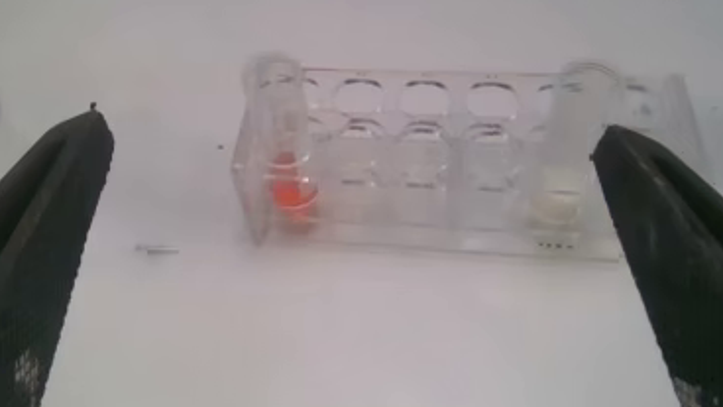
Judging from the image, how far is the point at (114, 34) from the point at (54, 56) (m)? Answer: 0.05 m.
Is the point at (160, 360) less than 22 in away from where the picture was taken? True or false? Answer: True.
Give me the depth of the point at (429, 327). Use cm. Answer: 35 cm.
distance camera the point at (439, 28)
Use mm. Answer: 479 mm.
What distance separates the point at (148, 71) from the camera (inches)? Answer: 18 in.
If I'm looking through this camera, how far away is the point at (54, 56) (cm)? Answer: 48 cm.
